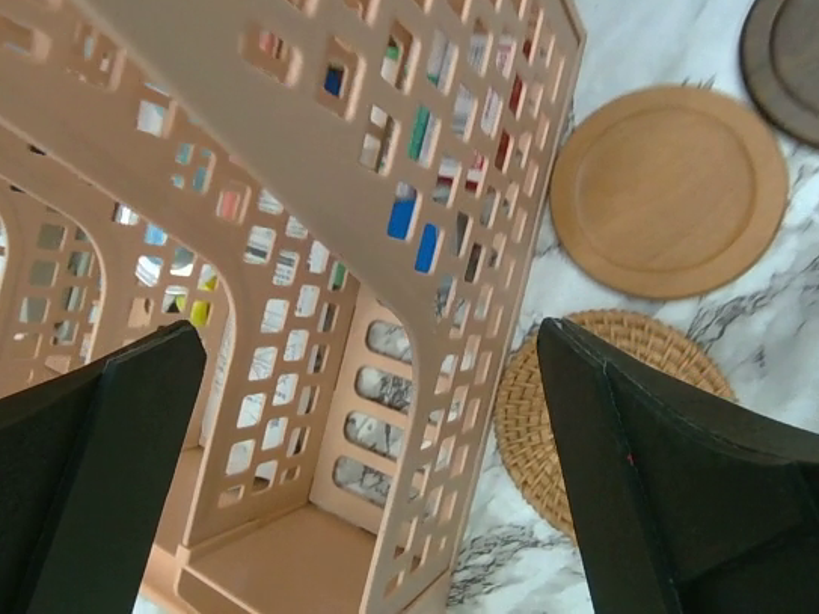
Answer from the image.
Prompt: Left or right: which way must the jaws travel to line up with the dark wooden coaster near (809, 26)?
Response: Right!

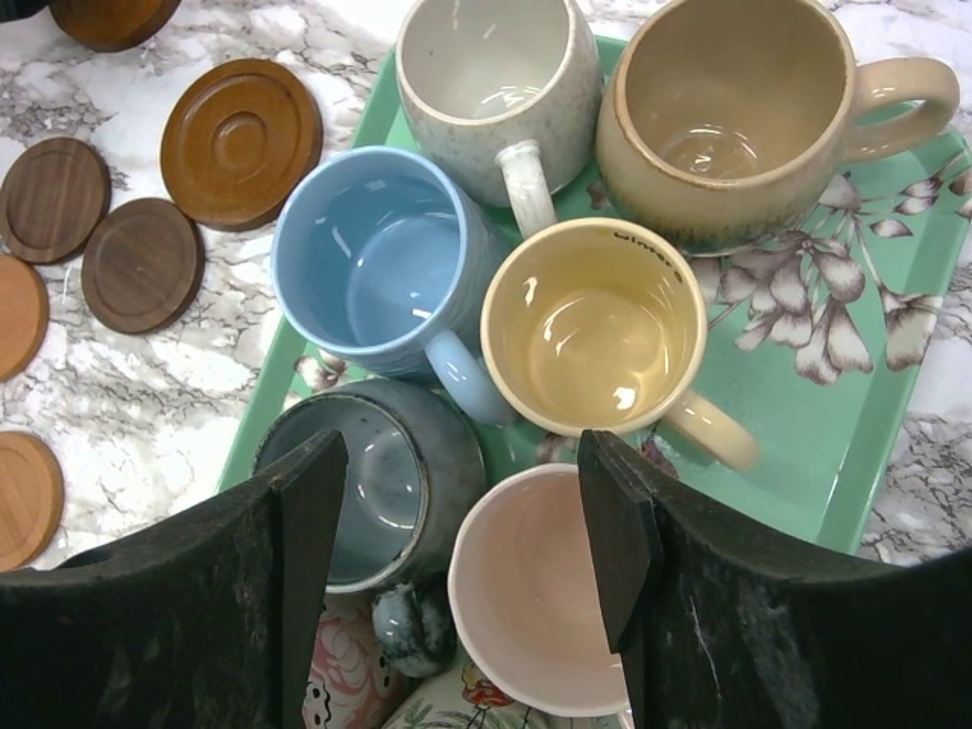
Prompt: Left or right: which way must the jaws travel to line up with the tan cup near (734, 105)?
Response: Right!

